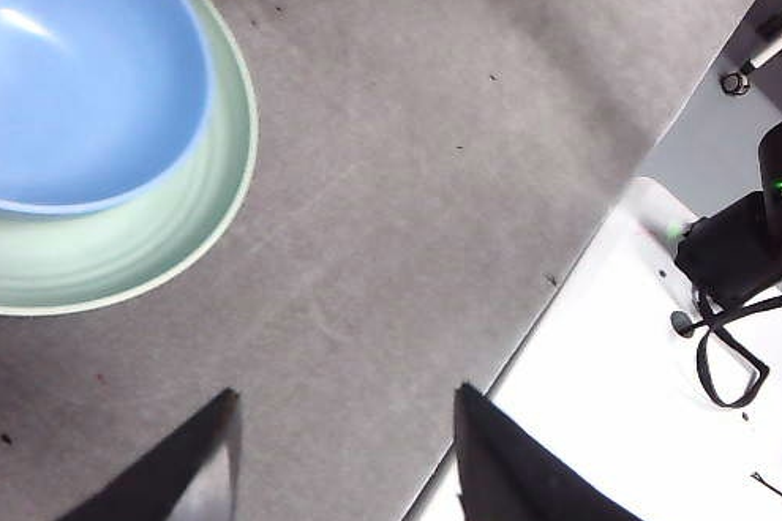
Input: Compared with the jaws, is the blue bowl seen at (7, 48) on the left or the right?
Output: left
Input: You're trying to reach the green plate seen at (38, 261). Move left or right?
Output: left
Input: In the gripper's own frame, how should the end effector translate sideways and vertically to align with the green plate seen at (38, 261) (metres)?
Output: left: 0.133 metres; down: 0.046 metres
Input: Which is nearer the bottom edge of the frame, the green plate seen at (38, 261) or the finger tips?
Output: the finger tips
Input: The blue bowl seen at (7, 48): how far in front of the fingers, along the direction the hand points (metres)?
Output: about 0.233 metres
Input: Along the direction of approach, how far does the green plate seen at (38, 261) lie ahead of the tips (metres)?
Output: about 0.178 metres
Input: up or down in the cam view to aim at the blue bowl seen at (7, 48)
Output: up
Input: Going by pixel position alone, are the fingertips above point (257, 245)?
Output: no
